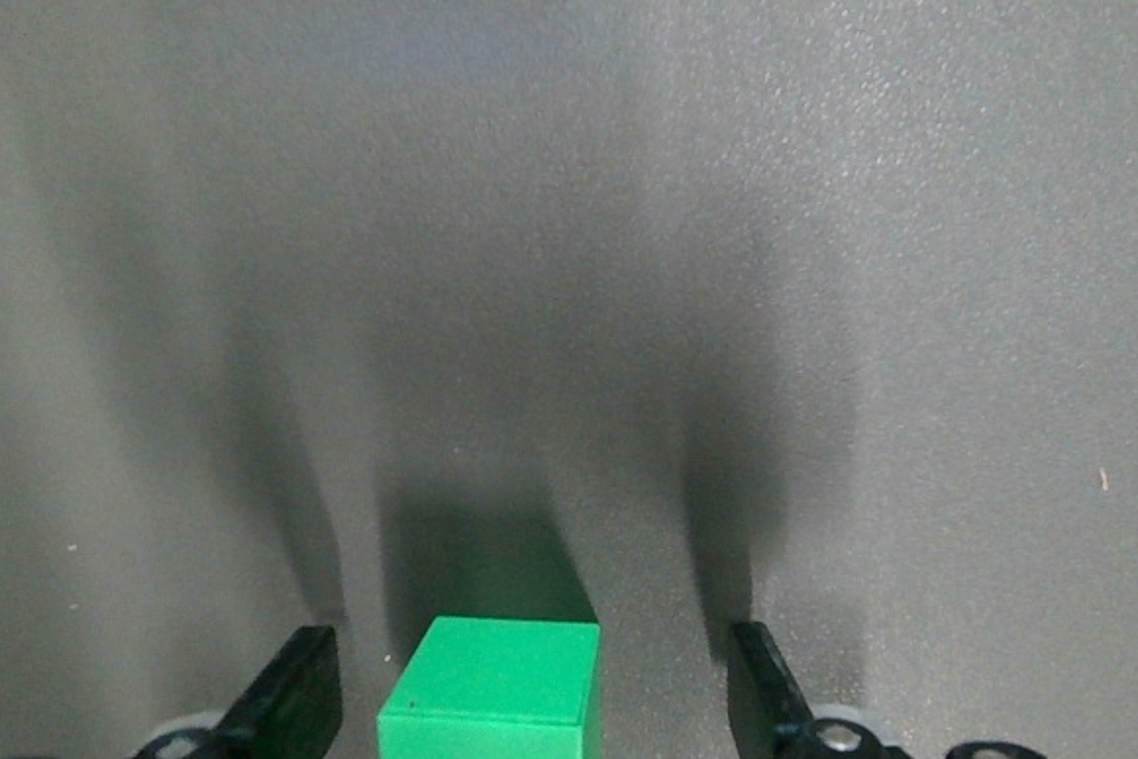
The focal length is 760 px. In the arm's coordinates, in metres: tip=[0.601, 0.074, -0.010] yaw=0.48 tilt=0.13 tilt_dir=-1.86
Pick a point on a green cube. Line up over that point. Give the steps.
Green cube: at (487, 724)
Going straight down, the gripper lands at: (535, 682)
Gap right in the image ≈ -0.002 m
Gap up in the image ≈ 0.017 m (measured parallel to the ground, though from here the point appears below the landing spot)
Image right, in the arm's axes = (cos(yaw), sin(yaw)) = (cos(0.48), sin(0.48)) = (0.887, 0.462)
Image up, in the arm's axes = (-sin(yaw), cos(yaw)) = (-0.462, 0.887)
Move = gap right × image right + gap up × image up = -0.002 × (0.887, 0.462) + 0.017 × (-0.462, 0.887) = (-0.010, 0.014) m
Target = tip + move = (0.601, 0.074) + (-0.010, 0.014) = (0.591, 0.088) m
Length of the move = √((-0.010)² + 0.014²) = 0.017 m
Lined up already (within 0.02 m)? 0.017 < 0.02, so yes
